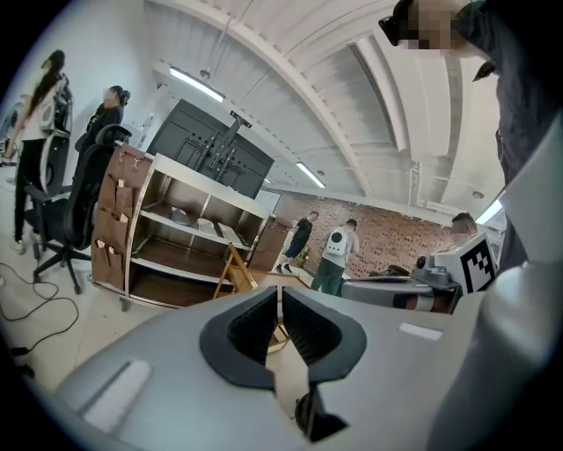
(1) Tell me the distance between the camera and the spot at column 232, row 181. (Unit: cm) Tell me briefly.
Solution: 131 centimeters.
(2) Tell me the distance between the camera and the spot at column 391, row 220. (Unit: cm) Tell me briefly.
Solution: 281 centimeters.
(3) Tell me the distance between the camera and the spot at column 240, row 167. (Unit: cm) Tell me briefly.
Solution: 124 centimeters.
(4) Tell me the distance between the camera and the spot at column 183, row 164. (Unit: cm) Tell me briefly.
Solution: 100 centimeters.
